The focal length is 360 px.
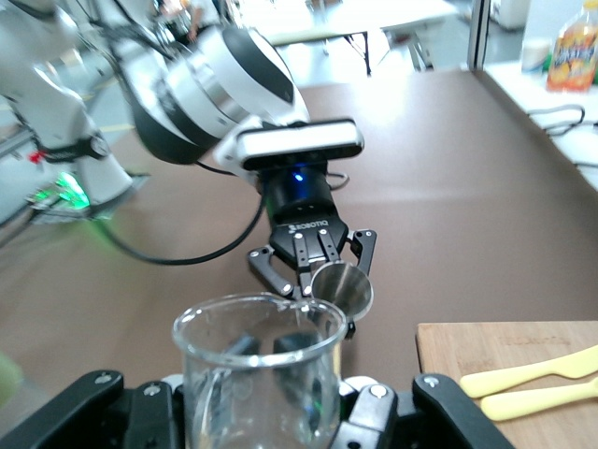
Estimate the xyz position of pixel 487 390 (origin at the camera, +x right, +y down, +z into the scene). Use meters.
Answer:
(0.180, 0.160, 0.348)

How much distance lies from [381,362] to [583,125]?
728mm

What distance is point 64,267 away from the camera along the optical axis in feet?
2.18

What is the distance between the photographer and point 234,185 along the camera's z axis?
31.68 inches

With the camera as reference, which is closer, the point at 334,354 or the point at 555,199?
the point at 334,354

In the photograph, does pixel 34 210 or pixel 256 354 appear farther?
pixel 34 210

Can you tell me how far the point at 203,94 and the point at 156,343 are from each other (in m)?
0.34

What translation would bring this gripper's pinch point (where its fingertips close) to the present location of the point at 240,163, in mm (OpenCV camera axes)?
(-44, -116, 162)

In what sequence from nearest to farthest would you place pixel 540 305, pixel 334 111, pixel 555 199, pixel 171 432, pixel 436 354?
pixel 171 432 → pixel 436 354 → pixel 540 305 → pixel 555 199 → pixel 334 111

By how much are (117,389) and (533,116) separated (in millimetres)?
998

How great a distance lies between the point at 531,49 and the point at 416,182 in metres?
0.69

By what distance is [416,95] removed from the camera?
1.06 metres

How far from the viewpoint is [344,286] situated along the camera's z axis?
280 mm

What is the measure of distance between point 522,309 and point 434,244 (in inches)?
5.96

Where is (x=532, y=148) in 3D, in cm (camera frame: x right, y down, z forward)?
(47.1, -15.9, 73.2)

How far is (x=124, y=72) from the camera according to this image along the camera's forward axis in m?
0.38

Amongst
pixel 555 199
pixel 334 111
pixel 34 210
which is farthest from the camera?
pixel 334 111

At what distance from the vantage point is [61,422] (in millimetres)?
94

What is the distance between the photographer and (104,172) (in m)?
0.81

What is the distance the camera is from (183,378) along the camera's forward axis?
11.7cm

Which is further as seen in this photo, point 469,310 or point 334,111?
point 334,111

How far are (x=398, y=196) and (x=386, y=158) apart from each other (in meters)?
0.15

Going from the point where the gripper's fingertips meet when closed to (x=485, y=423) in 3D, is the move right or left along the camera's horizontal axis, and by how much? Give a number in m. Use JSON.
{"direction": "right", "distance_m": 0.061}

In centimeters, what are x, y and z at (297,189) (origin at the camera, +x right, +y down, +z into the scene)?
(-0.4, -3.3, 32.8)

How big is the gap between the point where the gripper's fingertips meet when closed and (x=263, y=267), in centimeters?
16.4

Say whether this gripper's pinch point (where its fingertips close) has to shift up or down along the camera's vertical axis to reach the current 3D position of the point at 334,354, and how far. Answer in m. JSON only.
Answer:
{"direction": "up", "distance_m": 0.018}

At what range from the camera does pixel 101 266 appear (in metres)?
0.65
